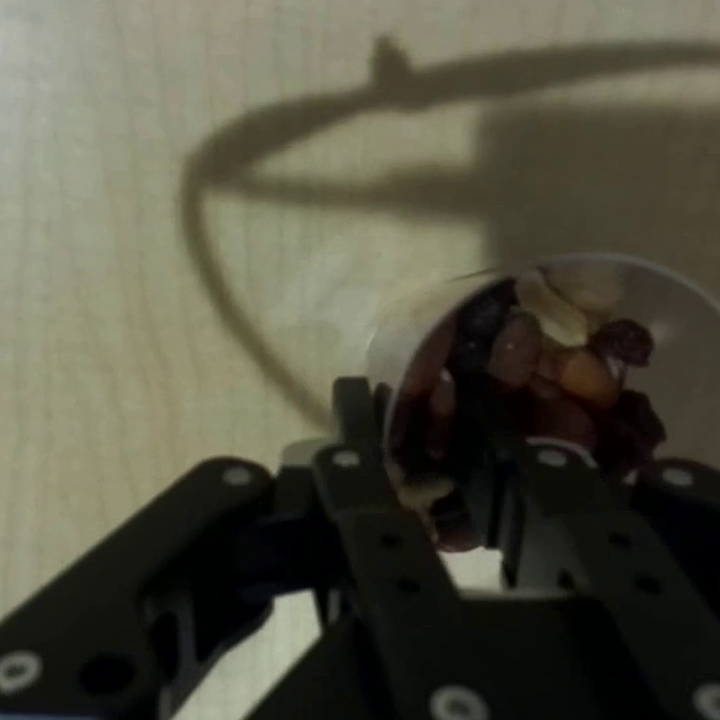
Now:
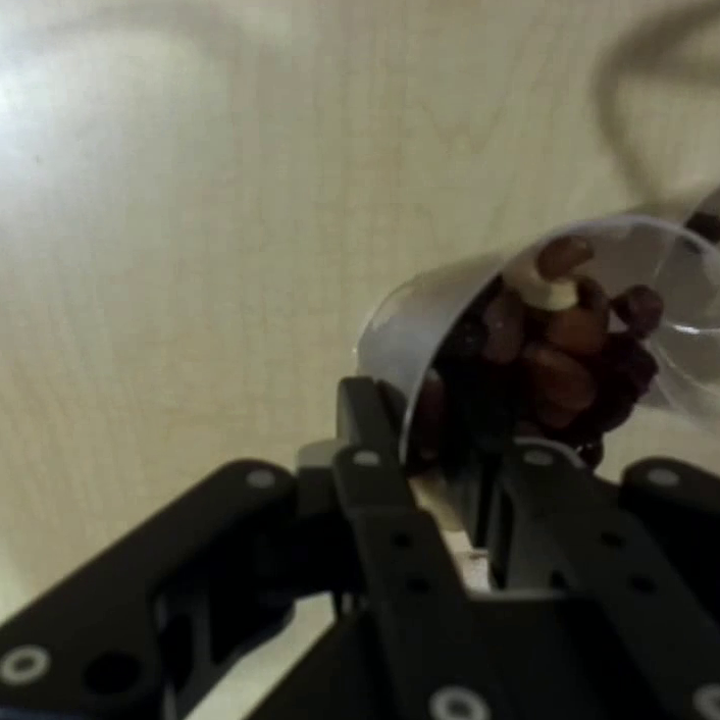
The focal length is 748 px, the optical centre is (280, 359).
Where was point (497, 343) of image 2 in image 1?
moved
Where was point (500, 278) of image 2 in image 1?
moved
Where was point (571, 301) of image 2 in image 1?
moved
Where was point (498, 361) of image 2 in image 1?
moved
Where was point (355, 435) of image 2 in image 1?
on the gripper
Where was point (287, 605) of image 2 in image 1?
on the gripper
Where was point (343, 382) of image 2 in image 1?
on the gripper
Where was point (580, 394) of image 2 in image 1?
moved
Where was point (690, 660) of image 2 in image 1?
on the gripper
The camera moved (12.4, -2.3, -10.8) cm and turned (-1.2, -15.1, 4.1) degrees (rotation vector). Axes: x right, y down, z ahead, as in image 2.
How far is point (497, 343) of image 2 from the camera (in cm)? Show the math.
Same point in image 1: it moved, so can't triangulate
Estimated depth ≈ 17.3 cm
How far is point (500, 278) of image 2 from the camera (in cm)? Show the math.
Same point in image 1: it moved, so can't triangulate
Estimated depth ≈ 17.5 cm
